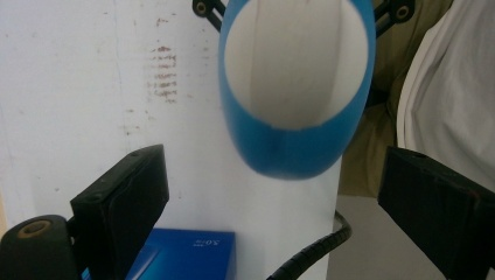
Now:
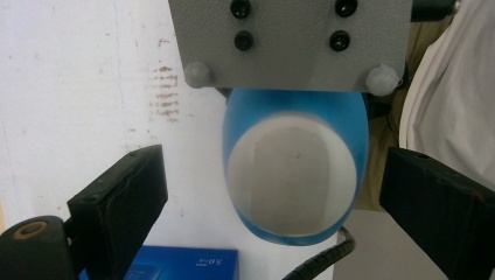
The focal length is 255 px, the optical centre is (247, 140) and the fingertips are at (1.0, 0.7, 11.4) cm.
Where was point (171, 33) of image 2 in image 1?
[169, 12]
